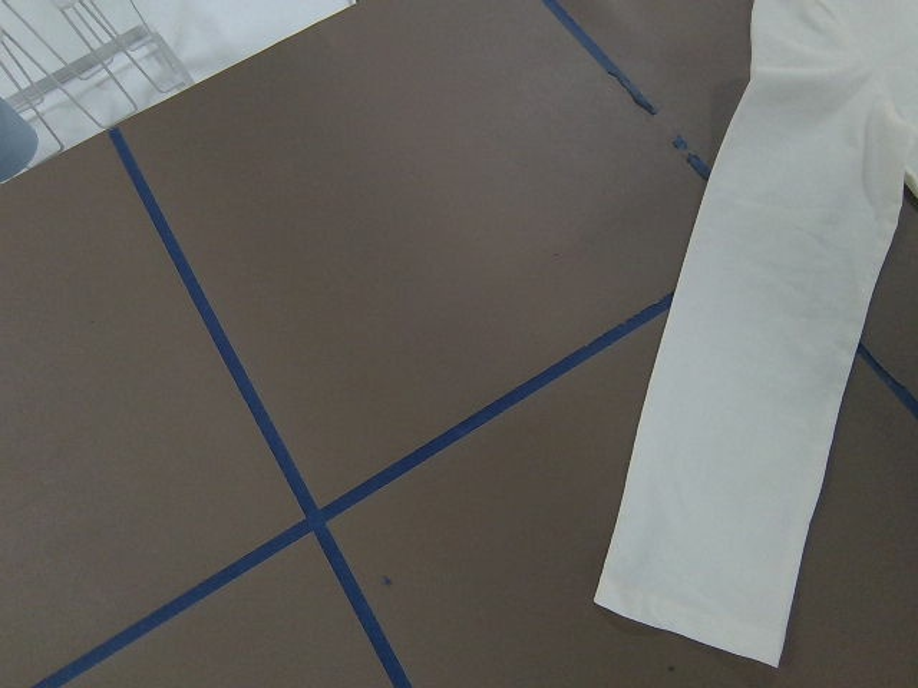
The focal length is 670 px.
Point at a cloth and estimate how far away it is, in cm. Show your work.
Position in the image: (798, 215)
Edge pixels: (678, 287), (859, 337)
Apparent size = √((859 − 678)² + (337 − 287)²) = 188 px
True size ≈ 13.5 cm
Depth = focal length × true size / apparent size = 670 × 13.5 / 188 = 48.1 cm
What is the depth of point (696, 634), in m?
0.430
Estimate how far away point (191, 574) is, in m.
0.462
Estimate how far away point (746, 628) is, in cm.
42.9
